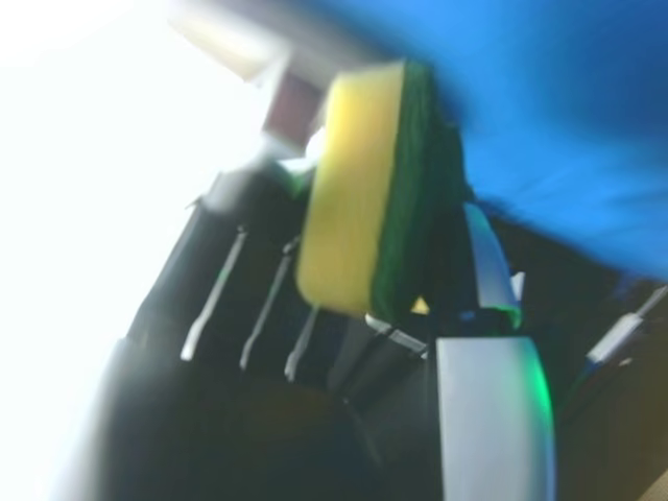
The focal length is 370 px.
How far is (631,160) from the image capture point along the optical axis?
0.145m

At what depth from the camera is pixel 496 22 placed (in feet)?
0.340

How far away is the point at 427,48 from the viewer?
0.132 metres

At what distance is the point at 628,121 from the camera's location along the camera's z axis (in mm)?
123

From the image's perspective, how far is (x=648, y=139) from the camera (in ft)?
0.419

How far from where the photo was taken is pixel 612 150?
0.473 feet
